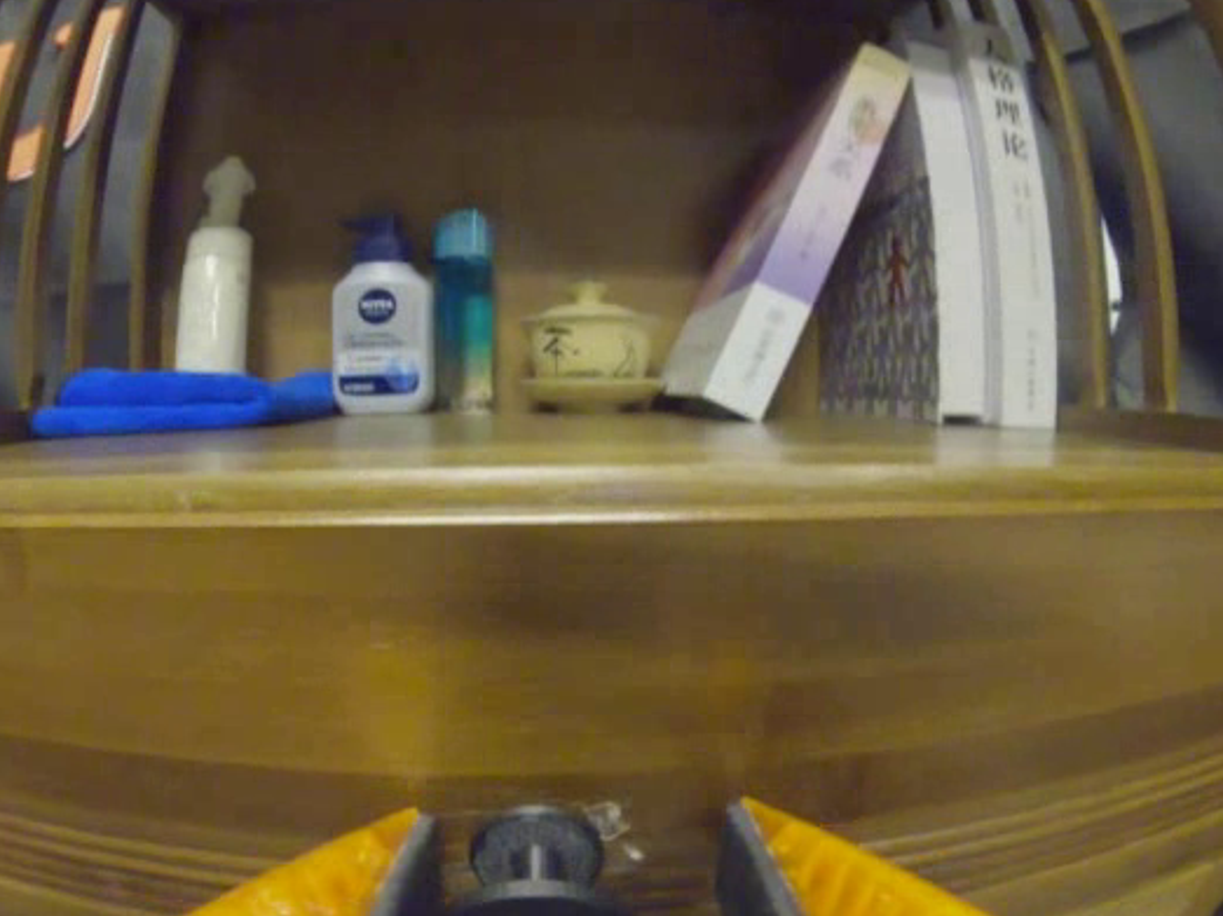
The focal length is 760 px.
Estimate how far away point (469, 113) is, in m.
0.427
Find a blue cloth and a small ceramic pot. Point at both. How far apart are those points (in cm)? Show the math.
Blue cloth: at (115, 399), depth ~ 31.7 cm
Small ceramic pot: at (584, 336), depth ~ 39.1 cm
Gap across the image ~ 23.5 cm
Depth gap = 39.1 - 31.7 = 7.4 cm
Straight-line distance = sqrt(gap across the image**2 + depth gap**2) = sqrt(23.5**2 + 7.4**2) = 24.6 cm
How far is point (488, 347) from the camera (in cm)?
44.6
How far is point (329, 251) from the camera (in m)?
0.443
